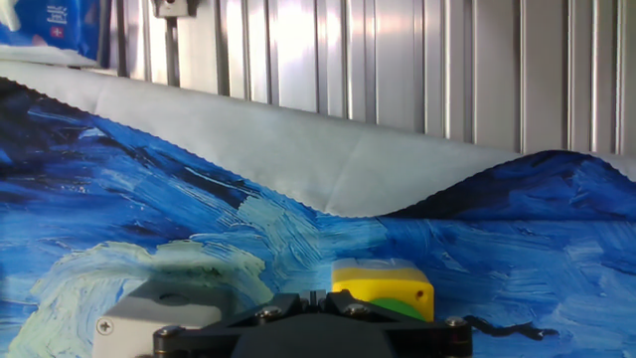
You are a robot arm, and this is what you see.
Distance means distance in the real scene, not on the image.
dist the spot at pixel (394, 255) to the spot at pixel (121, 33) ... 28.6 centimeters.
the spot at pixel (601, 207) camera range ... 35.5 centimeters.
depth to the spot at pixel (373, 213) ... 36.3 centimeters.
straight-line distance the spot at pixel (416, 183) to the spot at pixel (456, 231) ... 5.4 centimeters.
